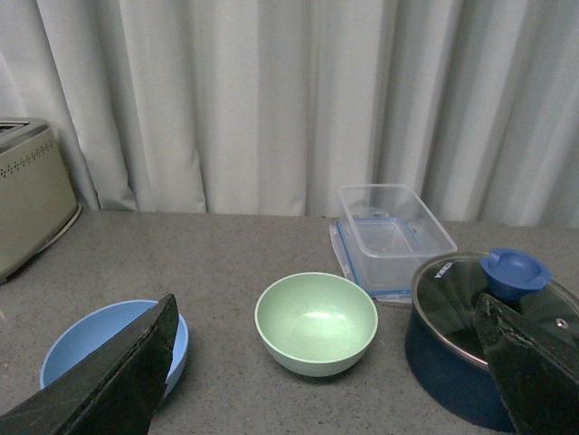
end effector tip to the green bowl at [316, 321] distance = 14.4 in
